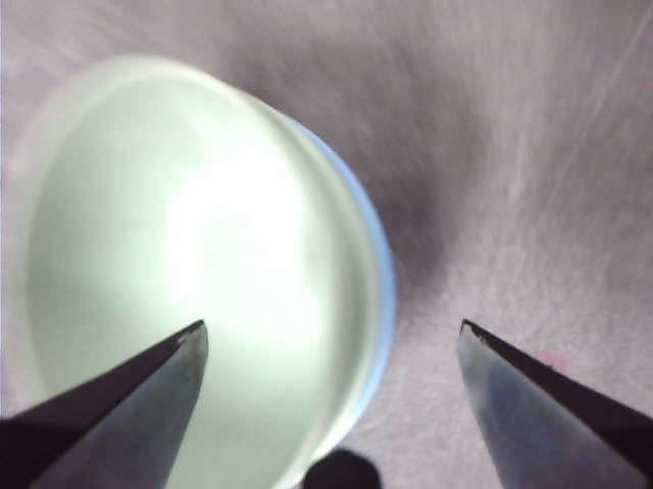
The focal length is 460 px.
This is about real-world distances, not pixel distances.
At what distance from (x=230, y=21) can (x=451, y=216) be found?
141 millimetres

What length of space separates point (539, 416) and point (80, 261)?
0.647 feet

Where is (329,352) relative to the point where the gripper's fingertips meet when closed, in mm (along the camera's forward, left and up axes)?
(43, 2, -16)

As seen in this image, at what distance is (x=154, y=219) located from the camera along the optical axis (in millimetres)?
214

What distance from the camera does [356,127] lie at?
20.1 cm

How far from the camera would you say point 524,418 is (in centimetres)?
8.1

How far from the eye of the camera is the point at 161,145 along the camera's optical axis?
20.9 cm

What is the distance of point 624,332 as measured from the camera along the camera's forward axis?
0.17m

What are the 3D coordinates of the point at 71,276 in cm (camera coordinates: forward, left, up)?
(20.4, 11.6, -1.5)

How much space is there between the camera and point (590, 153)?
17.1 cm

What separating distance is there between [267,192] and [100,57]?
0.14 meters

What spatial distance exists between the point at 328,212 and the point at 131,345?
0.354 feet

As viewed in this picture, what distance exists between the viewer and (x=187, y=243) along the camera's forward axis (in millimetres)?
215

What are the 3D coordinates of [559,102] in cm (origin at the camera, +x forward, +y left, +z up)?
(17.4, -8.5, 5.3)

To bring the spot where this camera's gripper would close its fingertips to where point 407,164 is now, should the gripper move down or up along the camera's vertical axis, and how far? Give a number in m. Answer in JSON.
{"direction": "up", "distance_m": 0.059}

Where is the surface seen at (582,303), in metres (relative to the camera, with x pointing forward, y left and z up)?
(0.173, -0.093, -0.023)

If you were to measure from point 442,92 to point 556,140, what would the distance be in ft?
0.16

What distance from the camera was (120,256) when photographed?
0.692 ft

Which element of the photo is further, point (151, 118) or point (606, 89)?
point (151, 118)

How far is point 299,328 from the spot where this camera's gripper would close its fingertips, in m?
0.07

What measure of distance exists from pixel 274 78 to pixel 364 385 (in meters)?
0.16

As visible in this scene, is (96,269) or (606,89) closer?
(606,89)

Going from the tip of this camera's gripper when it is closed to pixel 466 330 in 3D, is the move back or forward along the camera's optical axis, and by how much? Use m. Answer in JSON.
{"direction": "back", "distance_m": 0.021}

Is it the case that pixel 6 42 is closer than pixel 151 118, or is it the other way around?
pixel 151 118

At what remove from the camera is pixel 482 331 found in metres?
0.11

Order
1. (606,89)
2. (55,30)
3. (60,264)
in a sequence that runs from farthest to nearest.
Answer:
(55,30)
(60,264)
(606,89)

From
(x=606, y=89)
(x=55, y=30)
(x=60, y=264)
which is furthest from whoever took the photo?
(x=55, y=30)
